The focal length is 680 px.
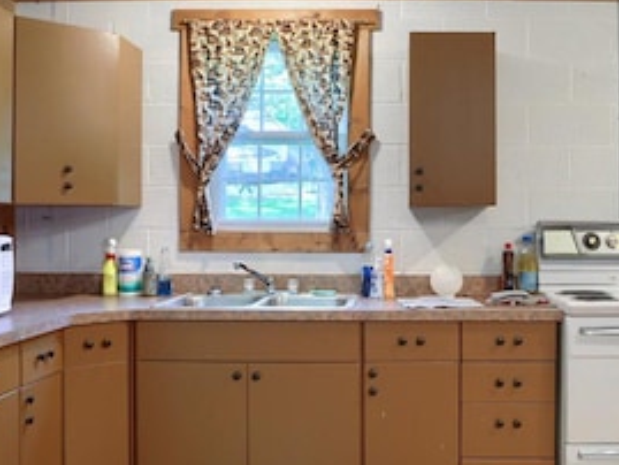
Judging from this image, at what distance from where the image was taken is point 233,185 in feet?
11.4

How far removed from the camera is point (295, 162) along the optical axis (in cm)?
344

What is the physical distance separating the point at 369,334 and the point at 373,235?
2.43ft

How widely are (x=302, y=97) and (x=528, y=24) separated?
1.16 meters

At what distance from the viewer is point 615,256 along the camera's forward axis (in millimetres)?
2993

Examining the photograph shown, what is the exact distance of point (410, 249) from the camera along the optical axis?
331cm

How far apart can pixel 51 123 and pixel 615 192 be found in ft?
8.51

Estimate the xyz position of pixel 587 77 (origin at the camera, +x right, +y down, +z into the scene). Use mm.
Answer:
(1382, -768, 3220)

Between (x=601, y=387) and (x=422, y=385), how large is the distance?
2.33 ft

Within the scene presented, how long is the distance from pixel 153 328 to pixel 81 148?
87cm

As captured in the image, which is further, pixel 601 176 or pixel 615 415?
pixel 601 176

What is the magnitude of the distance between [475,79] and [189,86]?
1.39 meters

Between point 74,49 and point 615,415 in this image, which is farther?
point 74,49

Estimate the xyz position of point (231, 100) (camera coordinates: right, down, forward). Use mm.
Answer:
(-354, -636, 3393)

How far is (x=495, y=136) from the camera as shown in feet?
10.2

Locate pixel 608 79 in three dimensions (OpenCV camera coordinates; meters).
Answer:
(1.48, -0.76, 3.21)

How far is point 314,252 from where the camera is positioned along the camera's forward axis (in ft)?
11.0

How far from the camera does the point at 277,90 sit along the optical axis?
345cm

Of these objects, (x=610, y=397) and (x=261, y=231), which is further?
(x=261, y=231)

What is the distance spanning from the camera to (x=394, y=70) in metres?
3.33

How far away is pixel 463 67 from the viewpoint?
9.83 feet
